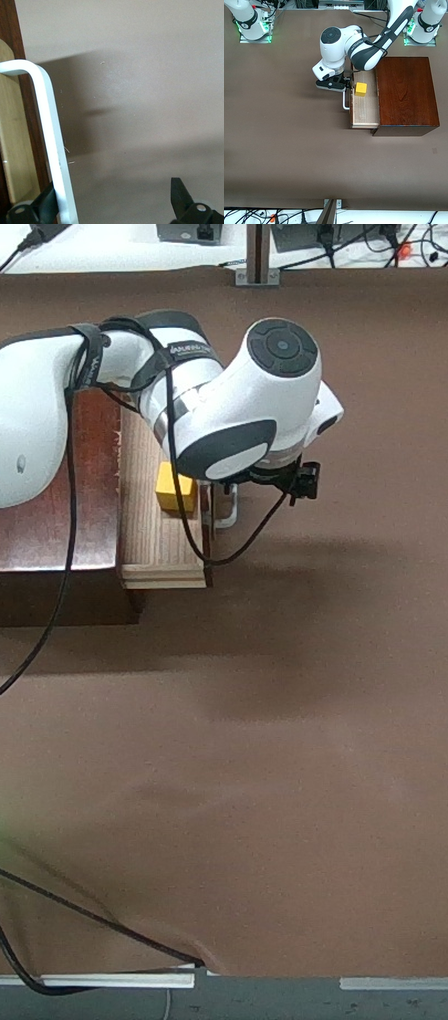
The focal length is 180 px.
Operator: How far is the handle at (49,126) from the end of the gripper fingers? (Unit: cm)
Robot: The handle at (49,126) is 8.0 cm away.
